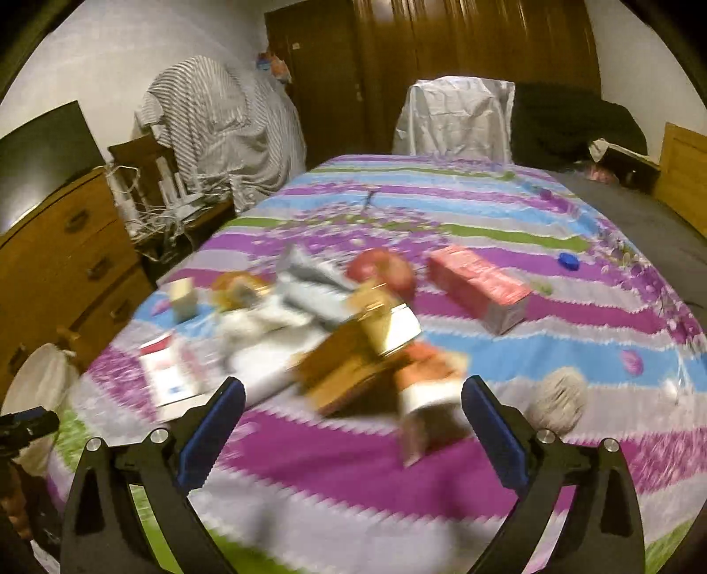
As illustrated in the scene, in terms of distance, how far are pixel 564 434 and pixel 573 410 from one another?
22 mm

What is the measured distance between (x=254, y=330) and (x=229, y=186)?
1195mm

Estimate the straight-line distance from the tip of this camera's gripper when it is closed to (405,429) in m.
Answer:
0.048

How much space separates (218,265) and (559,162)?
1.669 m

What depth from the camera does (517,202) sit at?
0.529 metres

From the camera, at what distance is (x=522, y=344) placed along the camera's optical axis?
0.225 m

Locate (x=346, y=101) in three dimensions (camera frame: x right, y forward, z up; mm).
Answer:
(-54, 1944, 1780)

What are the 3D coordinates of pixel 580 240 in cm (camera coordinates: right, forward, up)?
(42.9, 36.7, 11.3)

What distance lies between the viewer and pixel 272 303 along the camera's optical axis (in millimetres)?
240

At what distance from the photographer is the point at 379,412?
0.185 m

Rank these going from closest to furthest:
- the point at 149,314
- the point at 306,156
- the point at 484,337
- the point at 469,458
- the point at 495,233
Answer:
the point at 469,458, the point at 484,337, the point at 149,314, the point at 495,233, the point at 306,156

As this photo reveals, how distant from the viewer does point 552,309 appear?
255 millimetres

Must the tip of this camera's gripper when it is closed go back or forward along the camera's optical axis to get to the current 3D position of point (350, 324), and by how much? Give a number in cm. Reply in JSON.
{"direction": "forward", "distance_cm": 5.2}

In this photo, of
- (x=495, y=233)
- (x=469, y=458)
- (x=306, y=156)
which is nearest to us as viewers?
(x=469, y=458)

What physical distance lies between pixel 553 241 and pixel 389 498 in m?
0.471

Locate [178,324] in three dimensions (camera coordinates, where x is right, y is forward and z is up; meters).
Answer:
(-0.219, 0.290, -0.029)

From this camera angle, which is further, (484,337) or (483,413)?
(484,337)

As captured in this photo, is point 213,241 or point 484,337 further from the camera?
point 213,241

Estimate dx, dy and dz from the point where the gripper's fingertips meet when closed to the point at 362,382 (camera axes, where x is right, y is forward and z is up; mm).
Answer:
(5, 40, -16)

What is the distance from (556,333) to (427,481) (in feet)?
0.672

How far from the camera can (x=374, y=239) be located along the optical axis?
40.9 centimetres

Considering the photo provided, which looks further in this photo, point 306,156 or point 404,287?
point 306,156

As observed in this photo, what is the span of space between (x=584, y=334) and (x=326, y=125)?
252.8 centimetres

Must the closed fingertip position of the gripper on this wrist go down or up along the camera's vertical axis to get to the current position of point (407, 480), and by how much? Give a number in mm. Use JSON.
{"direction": "down", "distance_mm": 75}

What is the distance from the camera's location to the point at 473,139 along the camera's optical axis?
1.167 m

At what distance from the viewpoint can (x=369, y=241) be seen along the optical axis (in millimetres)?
407

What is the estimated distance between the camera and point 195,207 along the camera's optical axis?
1.109 metres
